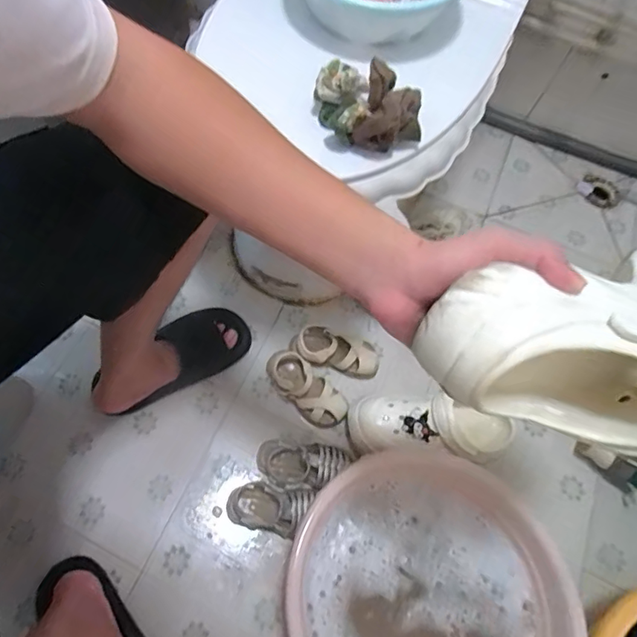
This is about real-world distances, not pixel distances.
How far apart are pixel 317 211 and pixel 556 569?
0.578 metres

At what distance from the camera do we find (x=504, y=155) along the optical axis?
1202mm

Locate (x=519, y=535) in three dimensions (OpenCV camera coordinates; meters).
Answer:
(0.258, 0.285, 0.691)

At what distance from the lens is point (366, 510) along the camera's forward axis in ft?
2.321

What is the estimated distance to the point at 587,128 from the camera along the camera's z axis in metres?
1.179

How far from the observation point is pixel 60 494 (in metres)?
0.717

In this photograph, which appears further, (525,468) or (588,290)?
(525,468)

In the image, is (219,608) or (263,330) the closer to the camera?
(219,608)

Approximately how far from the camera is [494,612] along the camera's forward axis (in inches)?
26.68

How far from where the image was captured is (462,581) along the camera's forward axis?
68.9cm

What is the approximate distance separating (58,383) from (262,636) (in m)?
0.509

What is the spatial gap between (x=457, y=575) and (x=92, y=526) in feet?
1.724

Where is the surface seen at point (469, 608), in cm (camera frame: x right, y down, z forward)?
(18.9, 37.6, 67.6)

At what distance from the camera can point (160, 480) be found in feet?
2.469

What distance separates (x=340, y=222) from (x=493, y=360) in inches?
5.28

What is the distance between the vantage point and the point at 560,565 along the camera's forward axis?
66.2 centimetres

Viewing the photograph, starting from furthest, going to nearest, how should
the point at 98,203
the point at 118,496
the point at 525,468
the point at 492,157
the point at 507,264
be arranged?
the point at 492,157, the point at 525,468, the point at 118,496, the point at 98,203, the point at 507,264

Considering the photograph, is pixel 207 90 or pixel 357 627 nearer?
pixel 207 90

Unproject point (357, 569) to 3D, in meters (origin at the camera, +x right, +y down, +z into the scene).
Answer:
(0.047, 0.335, 0.676)

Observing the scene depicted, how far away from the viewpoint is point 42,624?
1.774 feet

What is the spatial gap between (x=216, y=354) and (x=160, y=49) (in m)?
0.572

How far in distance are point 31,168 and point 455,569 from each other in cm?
71.0

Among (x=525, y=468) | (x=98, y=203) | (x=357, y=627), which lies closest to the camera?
(x=98, y=203)
